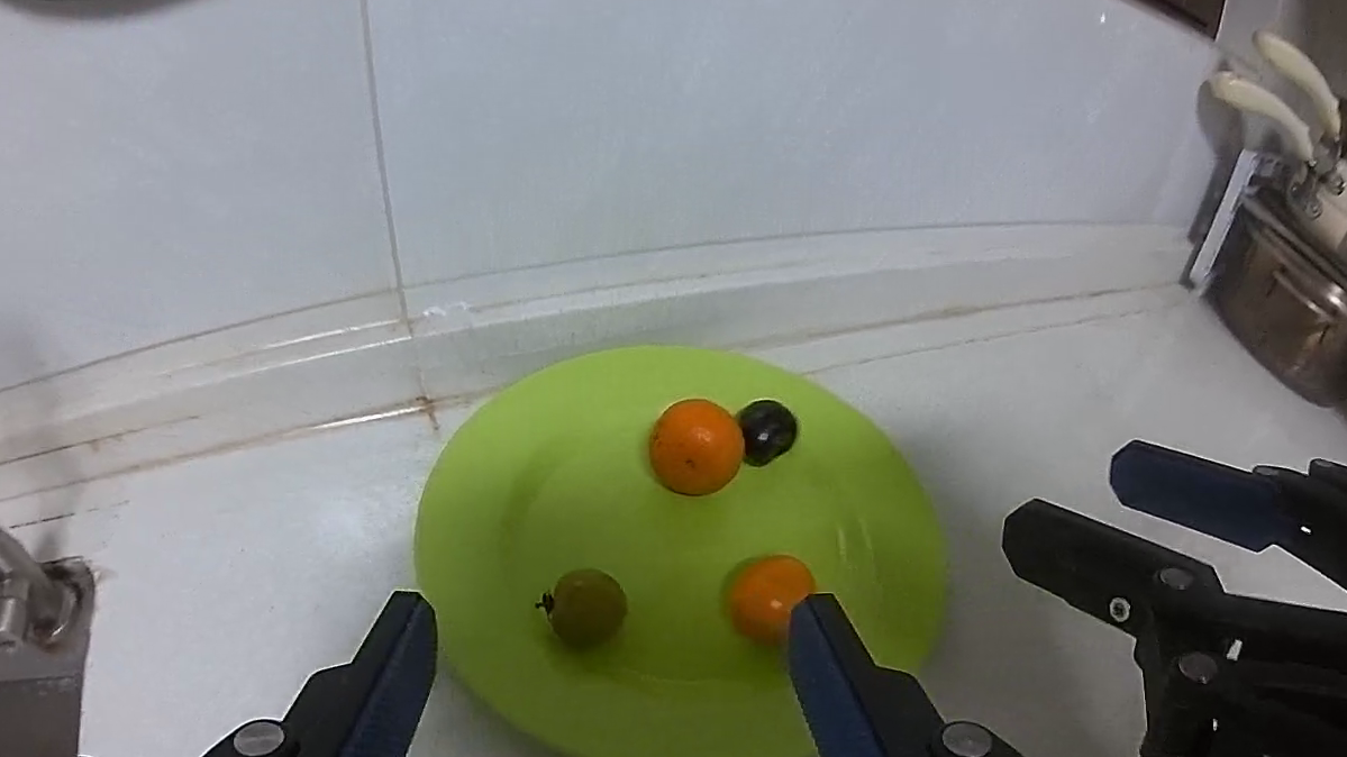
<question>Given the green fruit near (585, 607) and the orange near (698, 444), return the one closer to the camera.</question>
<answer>green fruit</answer>
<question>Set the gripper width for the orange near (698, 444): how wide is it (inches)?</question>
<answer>1.6</answer>
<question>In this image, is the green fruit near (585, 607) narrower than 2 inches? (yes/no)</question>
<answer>yes</answer>
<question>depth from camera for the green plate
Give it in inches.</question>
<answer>11.8</answer>
